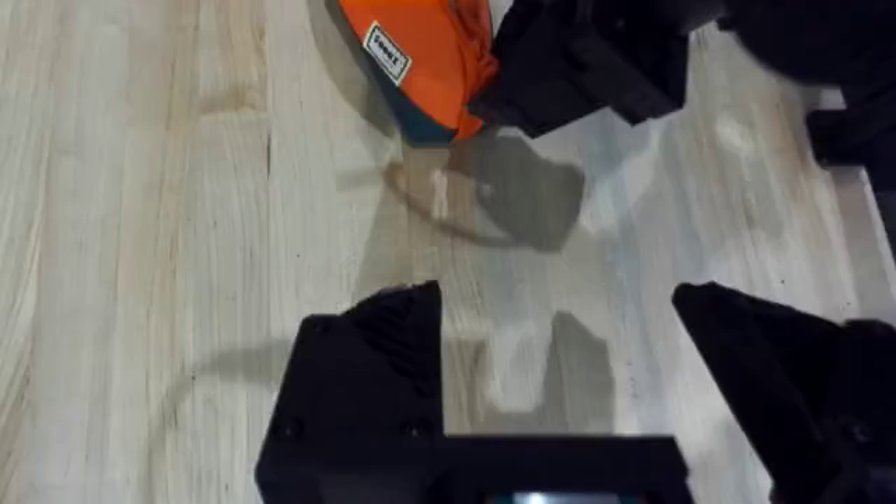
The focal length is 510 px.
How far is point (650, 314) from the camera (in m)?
0.35
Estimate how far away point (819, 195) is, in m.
0.39
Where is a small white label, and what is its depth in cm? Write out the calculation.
Location: (384, 49)
Edge pixels: (368, 33), (405, 74)
Apparent size = √((405 - 368)² + (74 - 33)²) = 55 px
True size ≈ 3.7 cm
Depth = focal length · true size / apparent size = 510 · 3.7 / 55 = 34.3 cm
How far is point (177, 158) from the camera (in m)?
0.34
